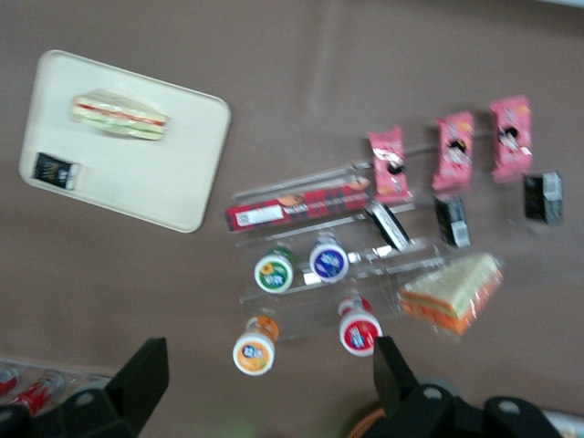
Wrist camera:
[request] At what distance from the camera does pixel (x=181, y=114) appear? Answer in a sentence.
[reply] Pixel (x=181, y=114) lies at roughly 66.8 centimetres from the camera.
[request] If you stretched a string from pixel (x=526, y=28) straight to pixel (x=503, y=142), how long would it be? Answer in a sentence.
[reply] Between pixel (x=526, y=28) and pixel (x=503, y=142), the distance is 22.3 centimetres.
[request] Give the depth of pixel (x=169, y=288) relative to the camera. Answer in a sentence.
[reply] The z-distance from the camera to pixel (x=169, y=288) is 70.8 centimetres.
[request] What's the depth to pixel (x=71, y=48)? Answer in a sentence.
[reply] Looking through the camera, pixel (x=71, y=48) is about 66.9 centimetres away.
